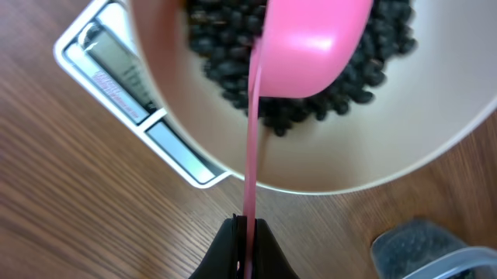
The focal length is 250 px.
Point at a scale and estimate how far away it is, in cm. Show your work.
Location: (95, 54)
Endpoints: (80, 14), (174, 169)
Span in the image = sqrt((174 - 80)**2 + (169 - 14)**2) = 181 px
Actual span ~ 12.4 cm
Distance = focal length * actual span / span in the image = 250 * 12.4 / 181 = 17.1 cm
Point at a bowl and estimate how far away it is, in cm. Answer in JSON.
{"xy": [340, 155], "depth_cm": 14.5}
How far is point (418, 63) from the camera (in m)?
0.148
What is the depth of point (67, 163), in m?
0.216
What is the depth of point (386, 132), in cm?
14.5
